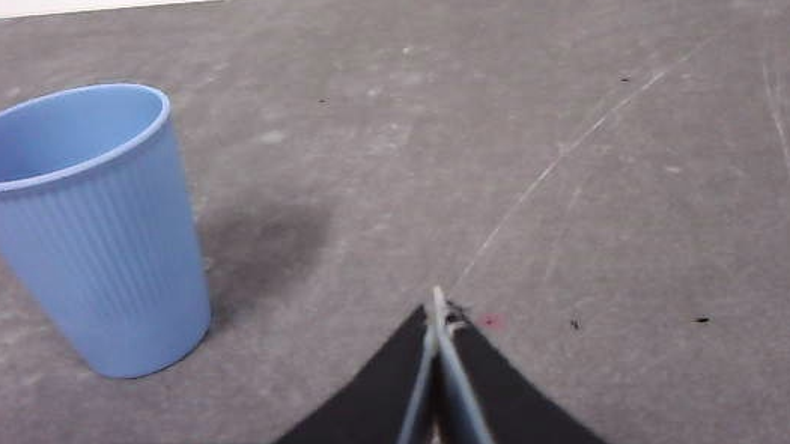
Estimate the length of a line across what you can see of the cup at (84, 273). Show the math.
Actual size ~ 12.2 cm
Opposite edges: (47, 95), (106, 375)
Size in the image = sqrt((106 - 47)**2 + (375 - 95)**2) = 286 px
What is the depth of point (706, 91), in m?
0.453
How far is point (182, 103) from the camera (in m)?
0.532
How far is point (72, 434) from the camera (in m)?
0.273
